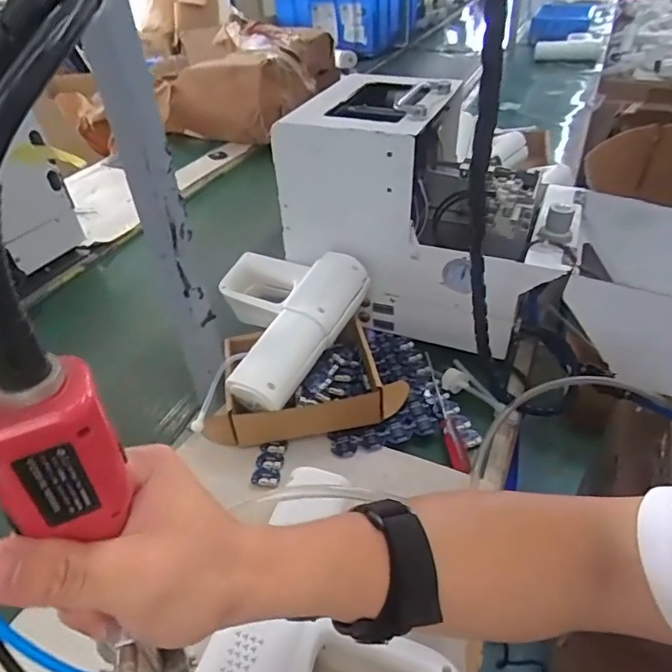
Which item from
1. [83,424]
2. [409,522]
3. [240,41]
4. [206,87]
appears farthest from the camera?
[240,41]

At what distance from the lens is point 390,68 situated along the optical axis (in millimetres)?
2247

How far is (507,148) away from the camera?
0.97m

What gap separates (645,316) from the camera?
687 mm

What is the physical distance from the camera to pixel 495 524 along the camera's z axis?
0.995 ft

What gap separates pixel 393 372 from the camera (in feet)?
2.10

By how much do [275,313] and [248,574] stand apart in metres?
0.41

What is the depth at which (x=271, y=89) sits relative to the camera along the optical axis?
47.53 inches

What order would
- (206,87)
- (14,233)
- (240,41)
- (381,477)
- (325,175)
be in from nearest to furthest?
1. (381,477)
2. (325,175)
3. (14,233)
4. (206,87)
5. (240,41)

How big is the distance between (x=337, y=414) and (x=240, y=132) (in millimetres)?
965

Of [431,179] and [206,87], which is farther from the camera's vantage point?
[206,87]

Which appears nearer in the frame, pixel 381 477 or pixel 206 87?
pixel 381 477

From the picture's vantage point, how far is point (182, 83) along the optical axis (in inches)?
48.53

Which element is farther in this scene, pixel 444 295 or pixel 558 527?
pixel 444 295

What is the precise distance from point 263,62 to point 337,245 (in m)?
0.75

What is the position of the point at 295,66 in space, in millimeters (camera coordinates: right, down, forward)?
(-101, -666, 1283)

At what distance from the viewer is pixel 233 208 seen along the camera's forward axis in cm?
128.7

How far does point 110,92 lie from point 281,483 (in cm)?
37.5

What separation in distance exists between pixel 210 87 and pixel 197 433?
3.138 ft

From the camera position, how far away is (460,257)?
1.935 ft

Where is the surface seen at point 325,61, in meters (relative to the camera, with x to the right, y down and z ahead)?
(-0.028, -0.761, 1.438)

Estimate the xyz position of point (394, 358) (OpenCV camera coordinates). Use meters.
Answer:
(0.074, 0.028, 0.651)

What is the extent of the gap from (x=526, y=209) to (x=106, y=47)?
17.52 inches
